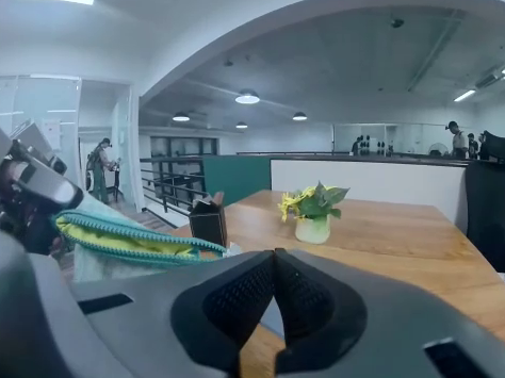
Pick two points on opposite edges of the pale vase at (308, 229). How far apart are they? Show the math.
Real size ≈ 9.7 cm
Edges: (296, 229), (329, 229)
Size in pixels = 329 - 296 = 33 px
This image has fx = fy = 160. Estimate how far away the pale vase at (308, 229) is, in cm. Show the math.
Depth = focal length · real size / size in pixels = 160 · 9.7 / 33 = 47.0 cm
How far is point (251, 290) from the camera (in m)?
0.079
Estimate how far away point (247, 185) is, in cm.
116.6
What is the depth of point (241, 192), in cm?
120.6
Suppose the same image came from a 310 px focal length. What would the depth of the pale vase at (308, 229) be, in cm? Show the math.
Depth = focal length · real size / size in pixels = 310 · 9.7 / 33 = 91.1 cm
